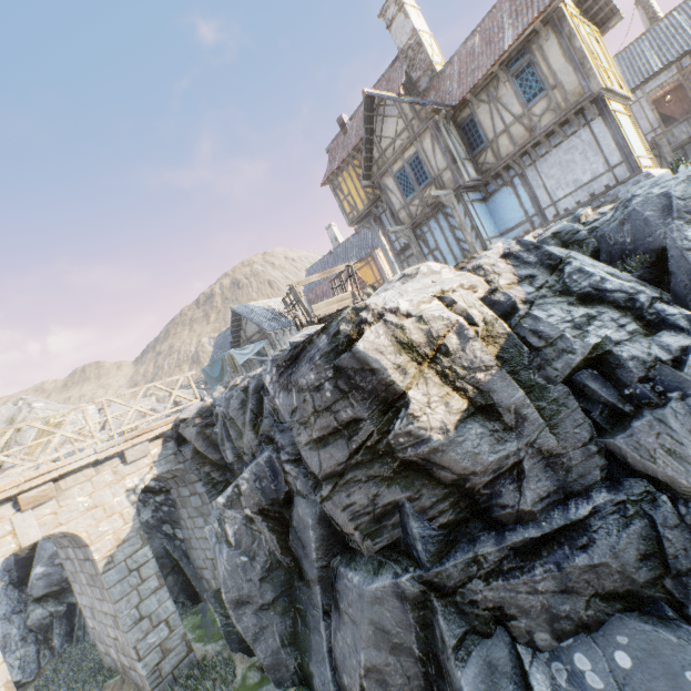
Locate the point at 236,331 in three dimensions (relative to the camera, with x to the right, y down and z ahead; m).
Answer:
(-8.02, -1.06, 26.24)

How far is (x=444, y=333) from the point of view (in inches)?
237

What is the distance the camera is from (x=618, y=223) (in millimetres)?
7726

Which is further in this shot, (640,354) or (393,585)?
(393,585)

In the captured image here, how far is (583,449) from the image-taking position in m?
5.62

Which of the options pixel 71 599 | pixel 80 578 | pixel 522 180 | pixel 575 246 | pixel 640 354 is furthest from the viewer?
pixel 71 599

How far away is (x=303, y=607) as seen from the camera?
7.46 metres

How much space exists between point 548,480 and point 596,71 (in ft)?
43.9

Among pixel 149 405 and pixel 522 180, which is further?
pixel 149 405

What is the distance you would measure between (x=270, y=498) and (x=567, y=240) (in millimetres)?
9181

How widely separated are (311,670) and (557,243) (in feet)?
35.9

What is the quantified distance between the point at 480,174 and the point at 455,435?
13111 millimetres

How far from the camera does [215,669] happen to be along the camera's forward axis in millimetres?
8876

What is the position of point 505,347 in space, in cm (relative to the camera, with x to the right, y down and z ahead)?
(275, 4, 610)

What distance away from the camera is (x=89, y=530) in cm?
876

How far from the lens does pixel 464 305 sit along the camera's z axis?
6.32 metres

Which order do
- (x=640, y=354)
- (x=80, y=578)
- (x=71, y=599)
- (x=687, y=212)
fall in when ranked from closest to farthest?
(x=640, y=354) → (x=687, y=212) → (x=80, y=578) → (x=71, y=599)

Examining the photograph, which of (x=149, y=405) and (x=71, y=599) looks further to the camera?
(x=149, y=405)

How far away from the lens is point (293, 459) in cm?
747

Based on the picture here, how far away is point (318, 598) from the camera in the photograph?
276 inches

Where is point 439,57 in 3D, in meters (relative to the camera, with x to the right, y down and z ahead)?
(4.65, -14.23, 17.52)

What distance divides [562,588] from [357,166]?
20.3 meters

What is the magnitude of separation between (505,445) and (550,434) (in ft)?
2.42
